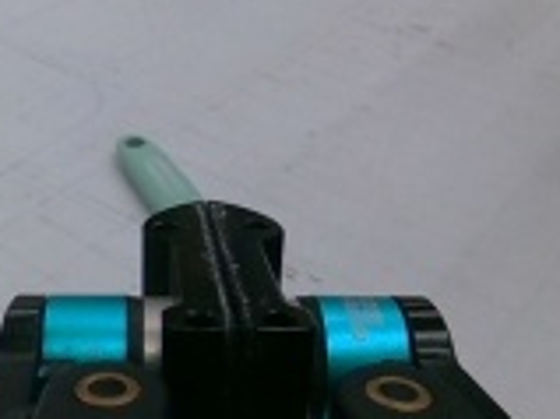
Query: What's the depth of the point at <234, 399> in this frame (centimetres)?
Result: 8 cm.
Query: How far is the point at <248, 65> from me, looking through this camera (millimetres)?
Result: 370 mm.
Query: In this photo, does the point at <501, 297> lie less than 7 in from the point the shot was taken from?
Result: No.
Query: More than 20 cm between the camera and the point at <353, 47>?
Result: Yes.
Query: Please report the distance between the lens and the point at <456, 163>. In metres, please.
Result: 0.31 m.
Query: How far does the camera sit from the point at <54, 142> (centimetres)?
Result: 30 cm.
